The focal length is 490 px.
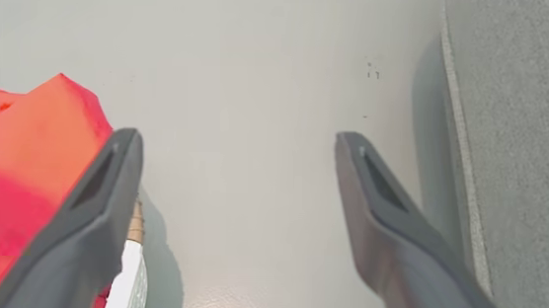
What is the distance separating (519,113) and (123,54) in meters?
0.367

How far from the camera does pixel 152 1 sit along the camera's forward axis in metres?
0.518

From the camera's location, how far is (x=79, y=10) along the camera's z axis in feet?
1.663

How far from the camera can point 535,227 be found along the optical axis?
9.37 inches

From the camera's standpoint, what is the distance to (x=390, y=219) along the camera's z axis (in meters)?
0.086

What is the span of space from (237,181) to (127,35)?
0.204 m

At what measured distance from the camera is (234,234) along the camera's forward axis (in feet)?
1.344

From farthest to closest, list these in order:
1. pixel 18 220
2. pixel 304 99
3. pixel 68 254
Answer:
1. pixel 304 99
2. pixel 18 220
3. pixel 68 254

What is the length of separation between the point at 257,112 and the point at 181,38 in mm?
120

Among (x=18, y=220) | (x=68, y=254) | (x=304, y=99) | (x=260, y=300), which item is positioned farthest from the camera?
(x=304, y=99)

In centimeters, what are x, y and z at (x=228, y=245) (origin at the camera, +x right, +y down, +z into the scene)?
(-3.8, 7.4, 40.6)

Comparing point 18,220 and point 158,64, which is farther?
point 158,64

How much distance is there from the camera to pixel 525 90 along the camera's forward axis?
253 mm

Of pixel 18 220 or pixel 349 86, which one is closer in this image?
pixel 18 220

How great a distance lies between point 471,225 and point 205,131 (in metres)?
0.239

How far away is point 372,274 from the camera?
9.0 centimetres

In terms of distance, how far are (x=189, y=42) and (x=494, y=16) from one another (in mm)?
301

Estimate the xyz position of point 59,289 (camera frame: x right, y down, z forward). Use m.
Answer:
(-0.032, 0.020, 0.070)

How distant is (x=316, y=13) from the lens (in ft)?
1.711

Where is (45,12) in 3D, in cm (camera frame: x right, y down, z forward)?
(-25.4, -15.6, 50.3)

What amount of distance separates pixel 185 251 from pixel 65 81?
0.609ft

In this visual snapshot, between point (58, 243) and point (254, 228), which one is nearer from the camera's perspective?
point (58, 243)

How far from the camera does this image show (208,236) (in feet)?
1.337
